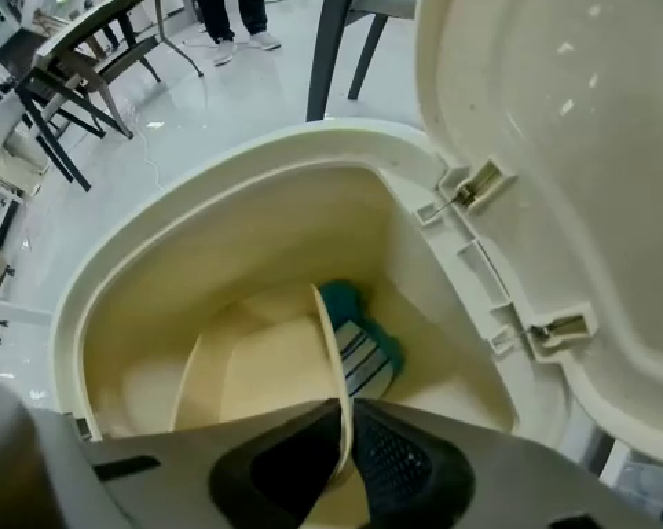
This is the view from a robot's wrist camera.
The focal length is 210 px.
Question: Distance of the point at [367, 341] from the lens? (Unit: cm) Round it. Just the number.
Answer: 31

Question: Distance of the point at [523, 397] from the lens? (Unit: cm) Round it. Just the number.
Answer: 6

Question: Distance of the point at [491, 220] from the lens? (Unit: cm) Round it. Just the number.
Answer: 7

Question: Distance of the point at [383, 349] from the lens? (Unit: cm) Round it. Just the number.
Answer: 30

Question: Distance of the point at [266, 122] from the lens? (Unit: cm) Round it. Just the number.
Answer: 70

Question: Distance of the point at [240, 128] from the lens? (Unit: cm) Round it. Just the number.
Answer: 71

